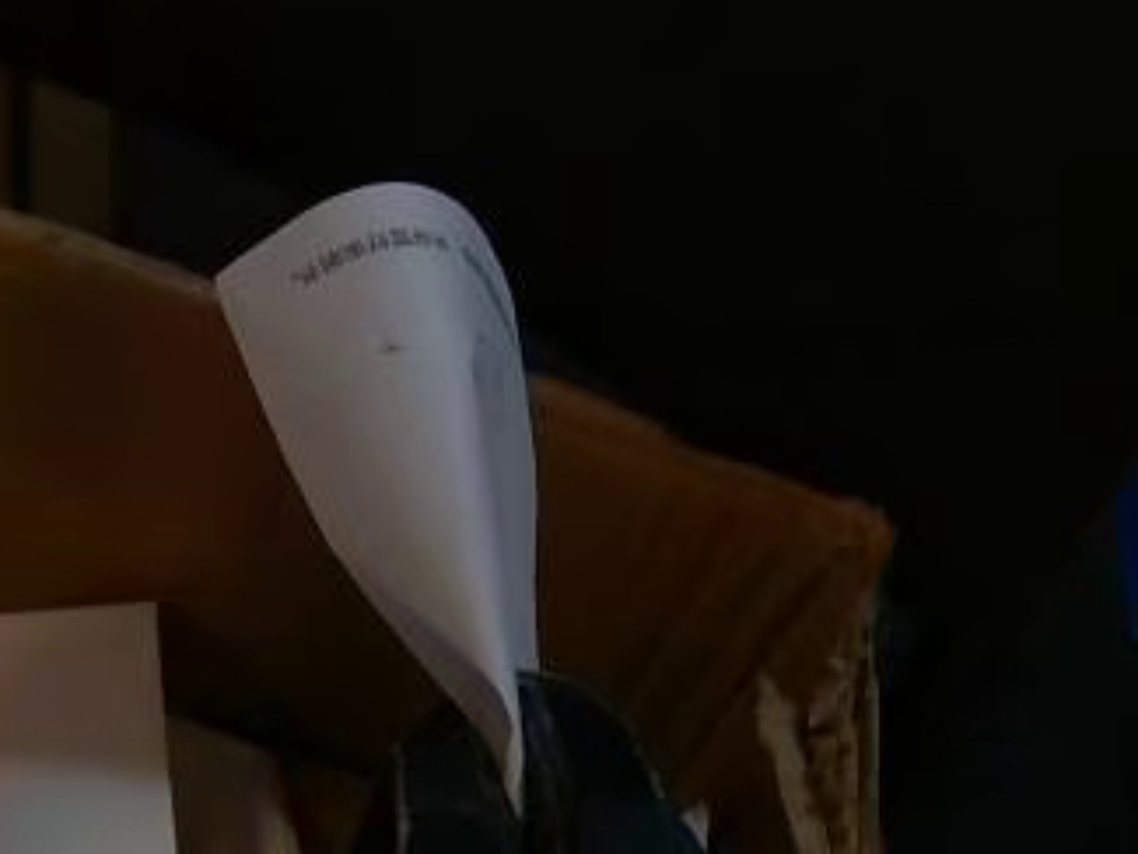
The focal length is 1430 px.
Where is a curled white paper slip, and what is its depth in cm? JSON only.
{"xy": [414, 407], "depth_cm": 9.8}
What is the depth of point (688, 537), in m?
0.301
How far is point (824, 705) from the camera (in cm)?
27.1
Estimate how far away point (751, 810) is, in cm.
27.3
